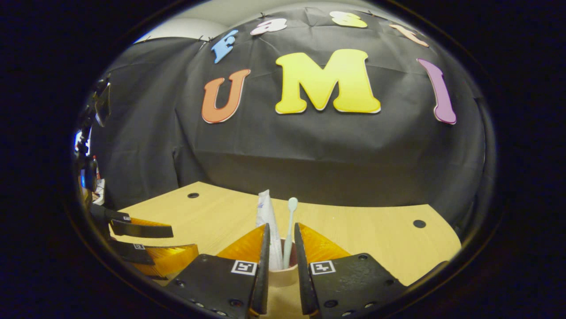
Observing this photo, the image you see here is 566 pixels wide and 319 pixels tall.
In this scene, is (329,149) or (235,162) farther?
(235,162)

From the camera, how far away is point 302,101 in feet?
1.459

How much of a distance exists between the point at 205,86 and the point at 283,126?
24.03 inches

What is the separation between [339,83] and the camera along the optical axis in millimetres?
373

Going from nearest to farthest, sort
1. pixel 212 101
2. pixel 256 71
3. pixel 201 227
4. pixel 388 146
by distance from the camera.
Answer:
pixel 201 227 → pixel 388 146 → pixel 256 71 → pixel 212 101

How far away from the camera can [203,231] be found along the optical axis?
28.6cm

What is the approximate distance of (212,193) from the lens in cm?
55.5

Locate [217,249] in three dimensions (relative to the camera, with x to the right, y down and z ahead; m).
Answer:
(-0.145, 0.209, 0.227)

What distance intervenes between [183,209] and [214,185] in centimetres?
28.0

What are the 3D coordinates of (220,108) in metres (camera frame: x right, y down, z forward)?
(-0.310, -0.306, 0.588)

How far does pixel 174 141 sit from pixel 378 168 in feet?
3.586

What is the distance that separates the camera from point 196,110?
648 mm

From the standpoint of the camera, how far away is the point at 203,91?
2.064 ft

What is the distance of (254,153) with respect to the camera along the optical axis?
54.2 cm

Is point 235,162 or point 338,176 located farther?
point 235,162

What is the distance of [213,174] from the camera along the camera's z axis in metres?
0.657

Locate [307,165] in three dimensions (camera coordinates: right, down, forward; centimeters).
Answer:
(7.8, 0.2, 46.8)

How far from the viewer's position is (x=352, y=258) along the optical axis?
0.207ft

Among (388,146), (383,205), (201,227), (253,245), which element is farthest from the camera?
(383,205)

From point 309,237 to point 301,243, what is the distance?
0.044ft

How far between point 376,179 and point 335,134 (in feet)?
0.717

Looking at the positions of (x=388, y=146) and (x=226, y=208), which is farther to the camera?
(x=226, y=208)

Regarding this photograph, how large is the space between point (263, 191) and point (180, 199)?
14.62 inches
